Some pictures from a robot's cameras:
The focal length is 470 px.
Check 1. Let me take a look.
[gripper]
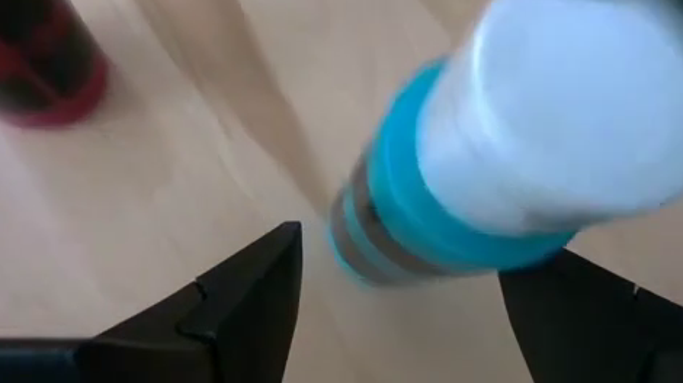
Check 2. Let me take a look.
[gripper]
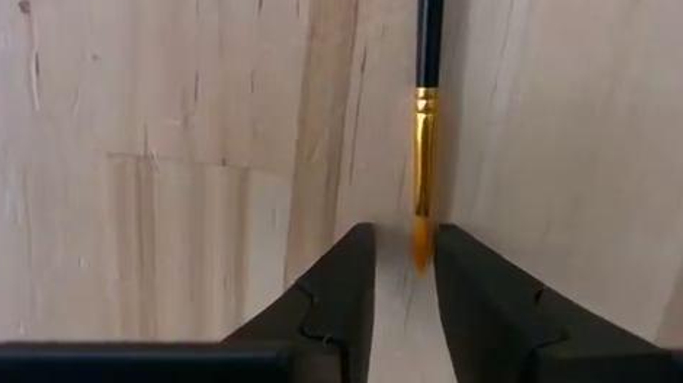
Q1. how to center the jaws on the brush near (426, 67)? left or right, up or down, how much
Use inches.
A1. 0.1 inches right / 1.7 inches up.

